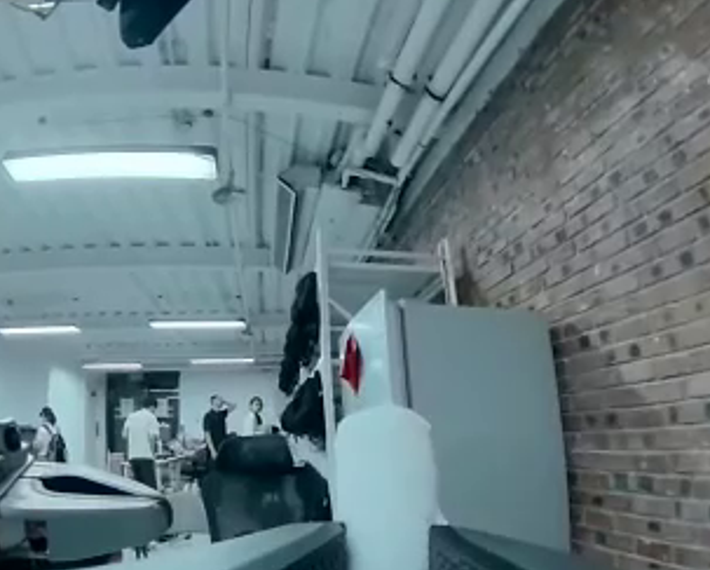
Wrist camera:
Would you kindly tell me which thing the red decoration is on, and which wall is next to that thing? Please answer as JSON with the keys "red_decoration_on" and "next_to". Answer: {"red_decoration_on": "large pale cabinet-like object", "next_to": "brick wall"}
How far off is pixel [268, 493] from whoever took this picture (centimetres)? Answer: ~137.7 centimeters
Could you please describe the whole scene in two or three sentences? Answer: This is a tilted view of an indoor workspace with a white beamed ceiling, pipes and bright rectangular lights. A brick wall runs along the right beside a large pale cabinet-like object with a red decoration on it, and a dark high-backed chair stands near the middle. Several people are standing in the background on the left.
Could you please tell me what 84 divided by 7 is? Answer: 84 divided by 7 is 12.
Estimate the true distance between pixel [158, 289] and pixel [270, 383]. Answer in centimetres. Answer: ~172.0 centimeters
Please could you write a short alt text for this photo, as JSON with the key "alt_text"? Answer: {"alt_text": "Tilted view of a workspace with a brick wall, a pale cabinet-like object, a dark chair and people in the background"}
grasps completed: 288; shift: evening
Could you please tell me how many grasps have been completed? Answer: So far, 288 grasps have been completed.
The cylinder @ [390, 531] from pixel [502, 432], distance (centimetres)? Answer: ~86.6 centimeters
